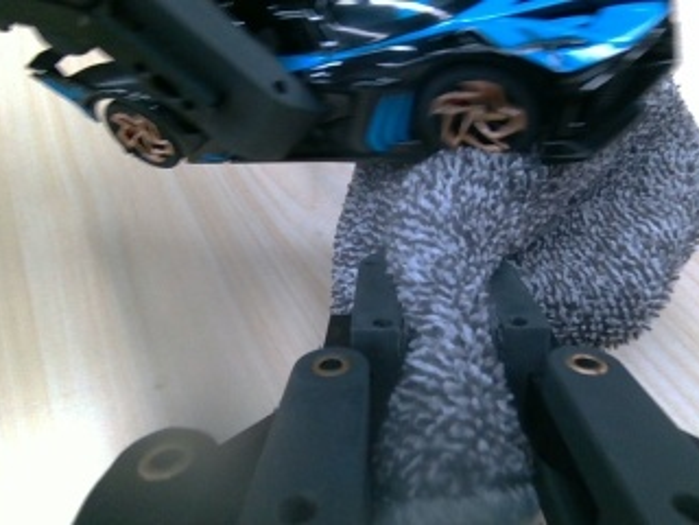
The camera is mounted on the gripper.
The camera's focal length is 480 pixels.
the spot at pixel 195,22 ↔ the bronze wheel near 468,112 distance: 5 cm
the bronze wheel near 468,112 range from camera: 9 cm
closer to camera (the spot at pixel 254,125 vs the spot at pixel 121,298): the spot at pixel 254,125
more remote of the spot at pixel 55,108 and the spot at pixel 503,285: the spot at pixel 55,108
